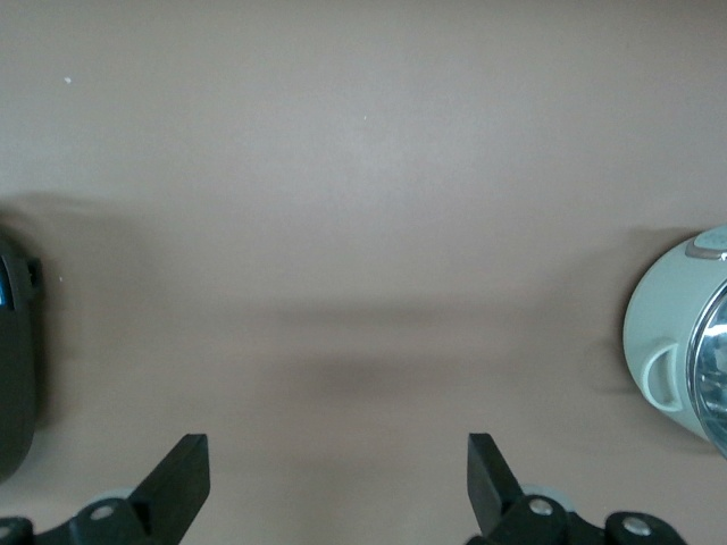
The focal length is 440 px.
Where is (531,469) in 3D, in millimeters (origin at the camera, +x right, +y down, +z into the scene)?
(215, 252, 575)

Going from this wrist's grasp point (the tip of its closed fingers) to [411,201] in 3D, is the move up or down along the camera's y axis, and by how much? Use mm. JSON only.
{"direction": "up", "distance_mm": 154}

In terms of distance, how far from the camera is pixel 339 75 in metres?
0.516

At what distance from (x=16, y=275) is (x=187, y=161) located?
0.244 meters

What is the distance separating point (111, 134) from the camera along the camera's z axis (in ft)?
1.758

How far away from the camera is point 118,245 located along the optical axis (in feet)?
1.824

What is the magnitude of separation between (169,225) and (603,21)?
0.567m

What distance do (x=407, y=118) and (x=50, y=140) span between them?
1.444ft

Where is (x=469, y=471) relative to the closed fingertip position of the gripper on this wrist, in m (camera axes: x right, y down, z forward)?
(0.051, 0.014, 0.007)

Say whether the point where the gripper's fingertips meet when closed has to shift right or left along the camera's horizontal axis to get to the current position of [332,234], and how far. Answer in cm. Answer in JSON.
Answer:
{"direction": "left", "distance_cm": 3.2}

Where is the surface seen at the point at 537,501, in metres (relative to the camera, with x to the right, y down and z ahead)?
(0.040, 0.053, 0.104)

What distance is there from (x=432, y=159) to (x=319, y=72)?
0.550 ft

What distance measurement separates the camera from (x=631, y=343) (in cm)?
50.8

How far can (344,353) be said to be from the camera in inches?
22.20

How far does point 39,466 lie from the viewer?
60.6 cm

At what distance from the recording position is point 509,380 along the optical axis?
0.561 m

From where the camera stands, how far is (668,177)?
0.518 metres

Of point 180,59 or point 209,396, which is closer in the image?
point 180,59

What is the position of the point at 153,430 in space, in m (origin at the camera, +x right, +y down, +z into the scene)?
(-0.288, 0.207, 0.590)

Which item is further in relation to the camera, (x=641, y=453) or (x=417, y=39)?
(x=641, y=453)

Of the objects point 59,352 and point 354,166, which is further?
point 59,352

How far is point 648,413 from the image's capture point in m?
0.560

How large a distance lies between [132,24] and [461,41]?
38.8cm

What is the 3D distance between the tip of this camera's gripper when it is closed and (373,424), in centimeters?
43.3

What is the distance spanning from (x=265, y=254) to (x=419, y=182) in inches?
8.27
